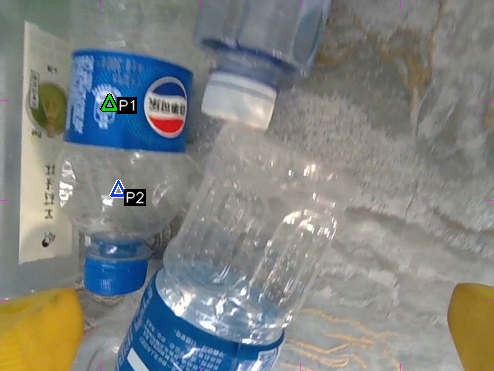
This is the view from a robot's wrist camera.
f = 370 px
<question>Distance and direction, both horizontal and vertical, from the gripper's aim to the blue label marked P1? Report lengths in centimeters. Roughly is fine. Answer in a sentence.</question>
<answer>The gripper is lined up with the blue label marked P1 once it moves 7 cm left and 3 cm up.</answer>
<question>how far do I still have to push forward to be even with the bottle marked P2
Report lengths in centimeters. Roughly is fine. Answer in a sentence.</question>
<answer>The forward offset of the bottle marked P2 from the gripper's fingertips along the gripper's pointing direction is 7 cm.</answer>
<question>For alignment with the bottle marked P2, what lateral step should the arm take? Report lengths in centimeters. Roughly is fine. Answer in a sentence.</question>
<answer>The side offset from the fingertips to the bottle marked P2 works out to 6 cm left.</answer>
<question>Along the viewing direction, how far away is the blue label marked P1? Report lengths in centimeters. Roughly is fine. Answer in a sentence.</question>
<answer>The estimated depth of the blue label marked P1 from the camera is 16 cm.</answer>
